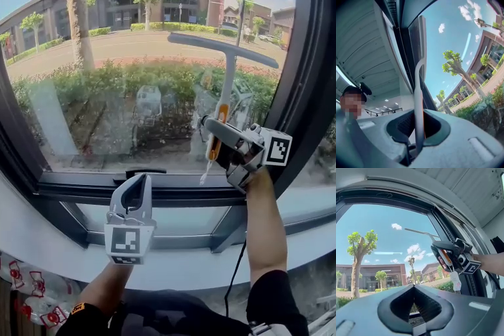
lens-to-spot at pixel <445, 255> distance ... 21.0 cm
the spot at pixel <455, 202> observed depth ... 113.6 cm
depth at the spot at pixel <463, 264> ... 18.2 cm
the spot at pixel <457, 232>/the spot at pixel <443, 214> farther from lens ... The spot at pixel <443, 214>
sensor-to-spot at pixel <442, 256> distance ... 21.1 cm
